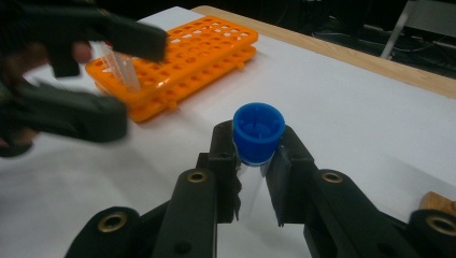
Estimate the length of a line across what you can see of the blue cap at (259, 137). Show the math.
Physical size ≈ 2.4 cm
Endpoints: (259, 102), (259, 166)
Apparent size = 166 - 102 = 64 px
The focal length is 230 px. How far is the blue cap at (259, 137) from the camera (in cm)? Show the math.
Distance = focal length * physical size / apparent size = 230 * 2.4 / 64 = 8.6 cm
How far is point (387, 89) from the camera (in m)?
0.341
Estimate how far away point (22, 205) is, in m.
0.229
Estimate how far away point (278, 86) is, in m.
0.354
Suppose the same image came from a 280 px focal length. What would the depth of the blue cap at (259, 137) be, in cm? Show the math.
Distance = focal length * physical size / apparent size = 280 * 2.4 / 64 = 10.5 cm
